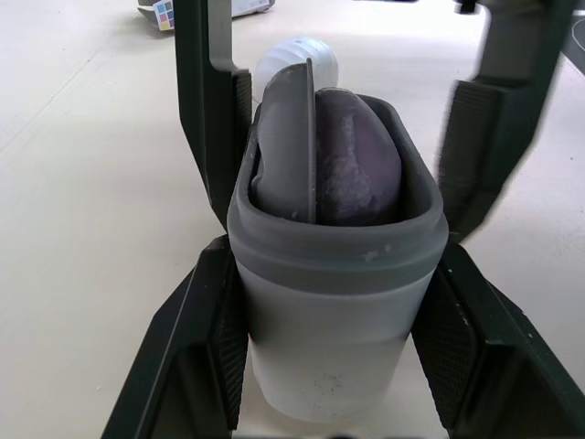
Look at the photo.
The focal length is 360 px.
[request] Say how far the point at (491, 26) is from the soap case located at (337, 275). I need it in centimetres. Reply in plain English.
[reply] Measured in 3D, the distance from the point at (491, 26) to the soap case located at (337, 275) is 7.2 centimetres.
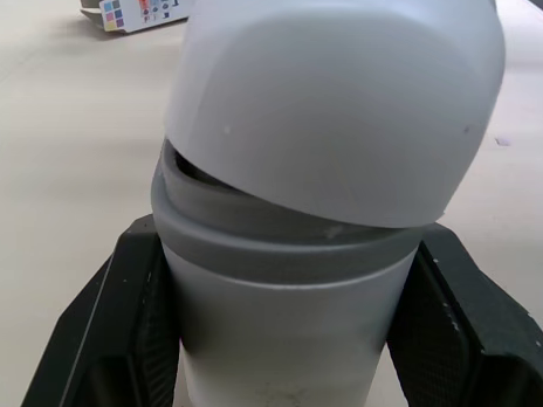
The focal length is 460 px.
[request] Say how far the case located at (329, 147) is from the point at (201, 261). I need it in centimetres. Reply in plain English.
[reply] Measured in 3D, the distance from the case located at (329, 147) to the point at (201, 261) is 2.4 centimetres.
